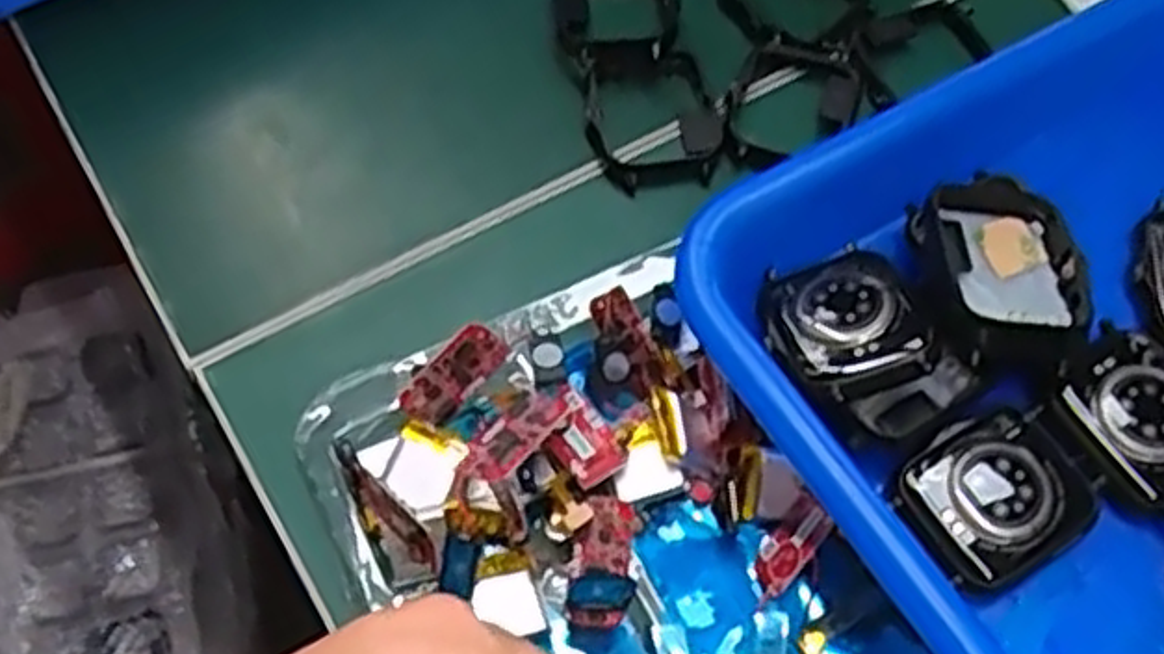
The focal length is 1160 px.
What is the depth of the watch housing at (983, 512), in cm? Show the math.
Edge pixels: (926, 548), (1060, 446)
Real span ~ 3.9 cm
Apparent span = sqrt((1060 - 926)**2 + (548 - 446)**2) = 168 px
Distance = focal length * real span / apparent span = 1160 * 3.9 / 168 = 26.9 cm
